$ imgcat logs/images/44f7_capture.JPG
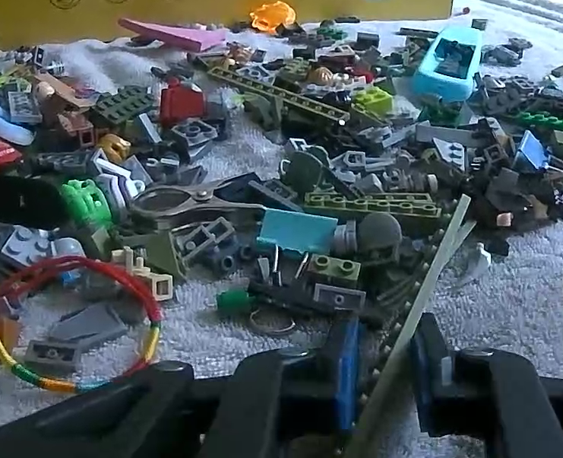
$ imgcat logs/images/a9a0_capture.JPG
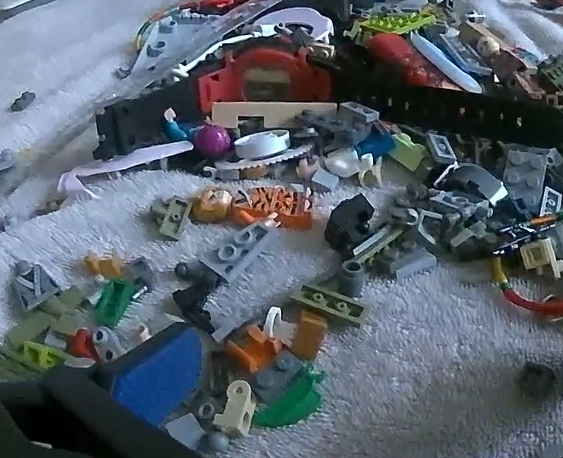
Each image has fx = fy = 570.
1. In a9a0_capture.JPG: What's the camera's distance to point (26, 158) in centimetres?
24.7 cm
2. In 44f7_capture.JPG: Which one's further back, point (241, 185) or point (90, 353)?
point (241, 185)
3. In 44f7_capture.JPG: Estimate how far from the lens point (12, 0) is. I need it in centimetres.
36.0 cm
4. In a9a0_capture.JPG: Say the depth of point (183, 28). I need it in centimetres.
32.6 cm
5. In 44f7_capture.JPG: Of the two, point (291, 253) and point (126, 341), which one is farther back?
point (291, 253)
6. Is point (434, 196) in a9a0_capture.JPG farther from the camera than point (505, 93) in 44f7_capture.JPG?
no
